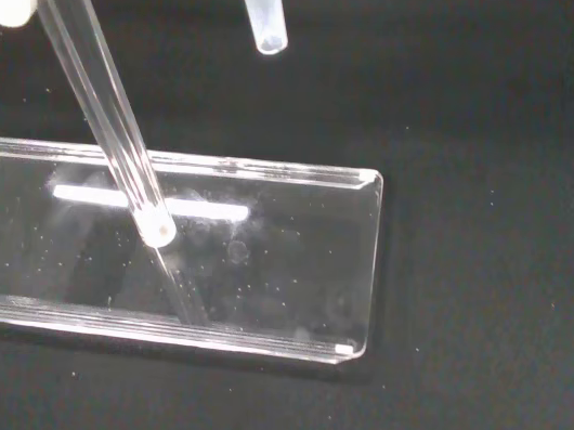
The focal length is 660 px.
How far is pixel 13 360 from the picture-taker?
280 mm

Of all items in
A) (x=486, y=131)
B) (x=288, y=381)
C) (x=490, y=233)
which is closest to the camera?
(x=288, y=381)

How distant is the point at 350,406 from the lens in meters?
0.259

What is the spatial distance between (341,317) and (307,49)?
17.1 cm

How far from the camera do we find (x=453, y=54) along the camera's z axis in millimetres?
368

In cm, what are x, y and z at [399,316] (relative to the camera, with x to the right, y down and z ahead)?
(4.7, 4.3, 28.0)

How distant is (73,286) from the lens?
295 millimetres

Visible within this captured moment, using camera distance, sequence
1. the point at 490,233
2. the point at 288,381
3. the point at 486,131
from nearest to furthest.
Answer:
the point at 288,381 → the point at 490,233 → the point at 486,131

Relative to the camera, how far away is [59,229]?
314 millimetres

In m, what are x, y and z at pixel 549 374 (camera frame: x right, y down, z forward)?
(0.103, 0.063, 0.261)

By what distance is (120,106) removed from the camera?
24.1 centimetres

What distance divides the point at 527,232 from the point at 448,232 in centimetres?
3.5

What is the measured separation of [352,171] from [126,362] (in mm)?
137

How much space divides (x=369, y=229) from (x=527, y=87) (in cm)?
12.4

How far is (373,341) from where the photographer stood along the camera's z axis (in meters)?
0.274

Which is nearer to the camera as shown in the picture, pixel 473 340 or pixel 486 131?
pixel 473 340

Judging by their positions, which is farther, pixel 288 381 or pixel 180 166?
pixel 180 166

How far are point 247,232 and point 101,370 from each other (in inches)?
3.45

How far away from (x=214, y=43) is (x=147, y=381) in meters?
0.205

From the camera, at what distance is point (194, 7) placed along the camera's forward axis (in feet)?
1.339

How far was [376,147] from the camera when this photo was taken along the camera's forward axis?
0.334 m

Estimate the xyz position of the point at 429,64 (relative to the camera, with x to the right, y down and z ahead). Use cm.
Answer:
(7.8, -8.2, 36.5)
